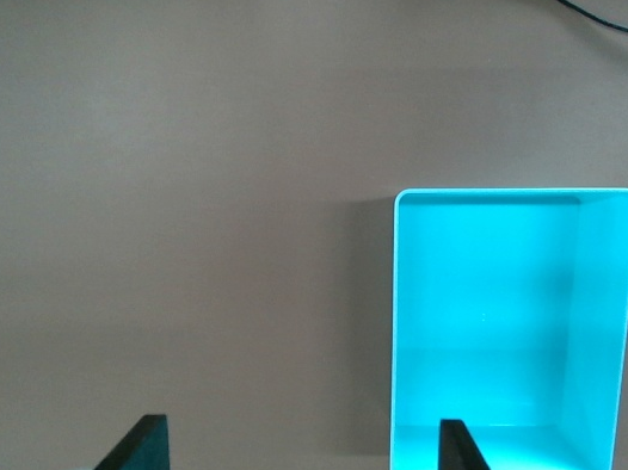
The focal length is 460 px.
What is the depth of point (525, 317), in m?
0.576
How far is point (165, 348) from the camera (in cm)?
59.4
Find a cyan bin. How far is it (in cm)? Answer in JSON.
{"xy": [515, 277], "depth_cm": 56.7}
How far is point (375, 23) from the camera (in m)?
0.519
